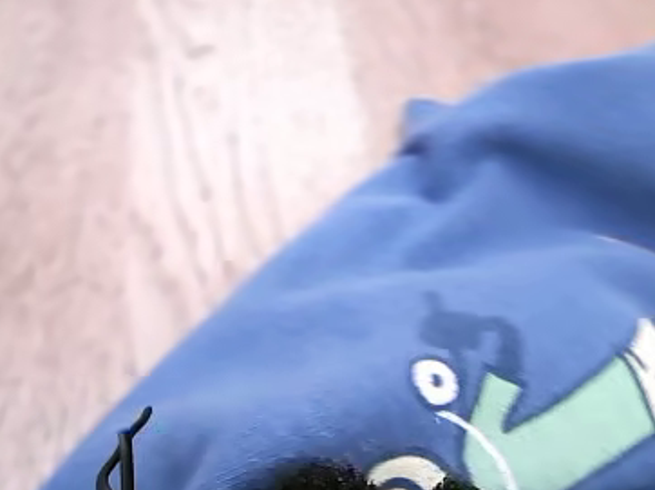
Report the depth value at point (274, 225). Answer: Estimated at 6.7 inches.
Camera-to-point (279, 20) range? Answer: Its depth is about 8.7 inches.
Would you say point (203, 217) or point (208, 85) is farther from the camera? Answer: Farther: point (208, 85)
